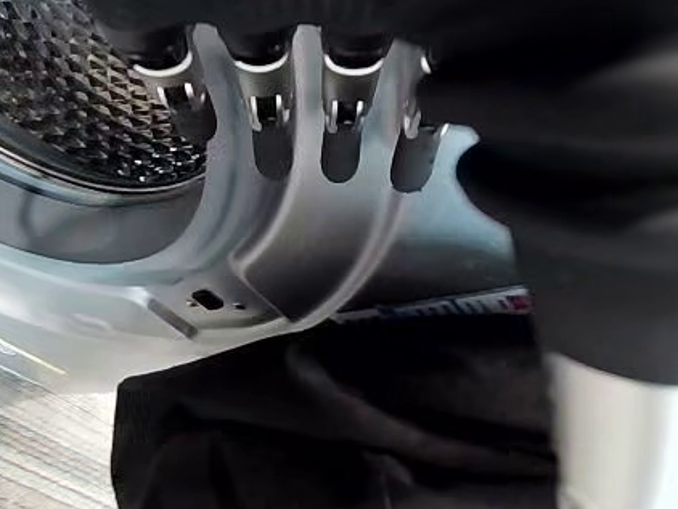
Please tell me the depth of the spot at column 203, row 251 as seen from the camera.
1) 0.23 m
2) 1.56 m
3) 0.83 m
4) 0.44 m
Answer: 1)
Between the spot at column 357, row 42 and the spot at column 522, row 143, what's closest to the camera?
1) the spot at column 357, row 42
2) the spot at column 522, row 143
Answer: 2)
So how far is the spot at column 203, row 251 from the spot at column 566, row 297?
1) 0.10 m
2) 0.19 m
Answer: 2)
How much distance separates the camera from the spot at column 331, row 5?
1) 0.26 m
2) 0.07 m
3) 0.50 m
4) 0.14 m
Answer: 2)
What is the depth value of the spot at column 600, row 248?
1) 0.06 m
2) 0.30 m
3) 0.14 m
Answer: 1)
